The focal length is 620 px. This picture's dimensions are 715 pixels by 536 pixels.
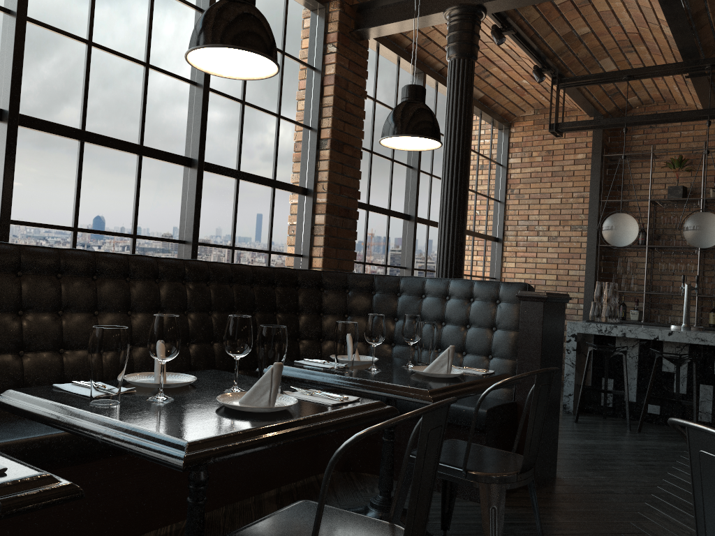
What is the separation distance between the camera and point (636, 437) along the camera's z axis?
5.17 m

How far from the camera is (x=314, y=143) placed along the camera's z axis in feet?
16.9

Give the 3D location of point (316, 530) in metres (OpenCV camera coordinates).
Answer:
(-0.09, 0.59, 1.39)

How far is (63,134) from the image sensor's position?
11.3 ft

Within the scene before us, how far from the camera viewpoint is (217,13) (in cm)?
181

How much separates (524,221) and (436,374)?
624cm

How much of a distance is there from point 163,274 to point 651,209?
6652 millimetres

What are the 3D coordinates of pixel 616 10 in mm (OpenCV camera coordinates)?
(2269, -2263, 5430)

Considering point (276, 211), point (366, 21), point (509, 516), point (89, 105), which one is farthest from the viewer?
point (366, 21)

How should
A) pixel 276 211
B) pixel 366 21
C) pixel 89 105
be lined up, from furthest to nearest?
pixel 366 21 > pixel 276 211 > pixel 89 105

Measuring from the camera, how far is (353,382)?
7.94 ft

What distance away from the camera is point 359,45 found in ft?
17.7

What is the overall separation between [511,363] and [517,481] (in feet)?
4.79

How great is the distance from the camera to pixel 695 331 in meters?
5.58

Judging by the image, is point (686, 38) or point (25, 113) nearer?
point (25, 113)

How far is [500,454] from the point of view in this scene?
8.43 feet

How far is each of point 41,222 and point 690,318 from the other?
7.20 m

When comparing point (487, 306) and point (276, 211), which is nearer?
point (487, 306)

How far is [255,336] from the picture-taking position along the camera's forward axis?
152 inches

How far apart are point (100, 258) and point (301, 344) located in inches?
58.5

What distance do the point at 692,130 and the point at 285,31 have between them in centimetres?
551

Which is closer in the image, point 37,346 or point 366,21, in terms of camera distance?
point 37,346

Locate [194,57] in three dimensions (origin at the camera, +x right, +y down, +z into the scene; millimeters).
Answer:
(-514, -664, 1954)
